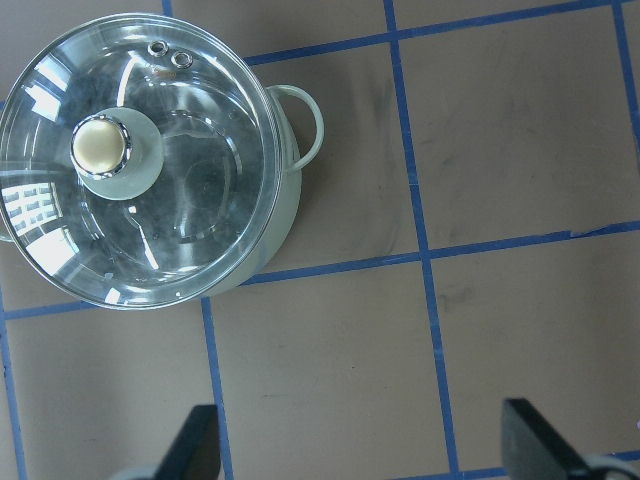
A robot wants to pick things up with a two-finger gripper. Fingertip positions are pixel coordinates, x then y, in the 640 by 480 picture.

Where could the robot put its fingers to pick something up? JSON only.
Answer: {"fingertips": [[69, 156], [185, 160]]}

